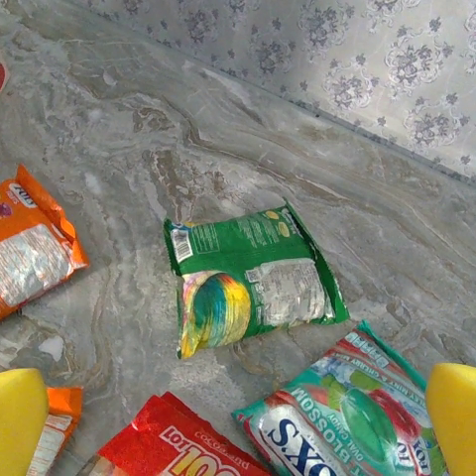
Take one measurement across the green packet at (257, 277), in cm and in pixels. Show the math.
True size ≈ 14.3 cm
Edges: (177, 288), (328, 268)
Apparent size = sqrt((328 - 177)^2 + (288 - 268)^2) = 152 px
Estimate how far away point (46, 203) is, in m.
0.371
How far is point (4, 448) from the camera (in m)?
0.078
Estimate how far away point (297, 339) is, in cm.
35.4
